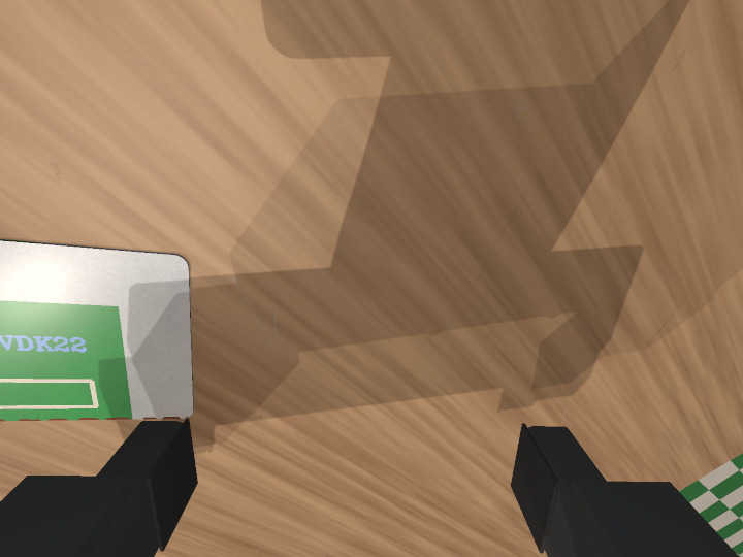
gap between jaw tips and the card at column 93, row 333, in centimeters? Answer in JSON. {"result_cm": 8}
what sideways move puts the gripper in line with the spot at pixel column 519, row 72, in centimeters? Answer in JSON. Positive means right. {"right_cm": 4}
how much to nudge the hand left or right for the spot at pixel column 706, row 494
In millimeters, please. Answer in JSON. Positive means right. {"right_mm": 185}
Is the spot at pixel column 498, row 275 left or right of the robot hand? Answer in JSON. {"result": "right"}
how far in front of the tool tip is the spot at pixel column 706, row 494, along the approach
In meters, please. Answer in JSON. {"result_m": 0.06}
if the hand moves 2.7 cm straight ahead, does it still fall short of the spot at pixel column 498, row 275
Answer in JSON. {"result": false}
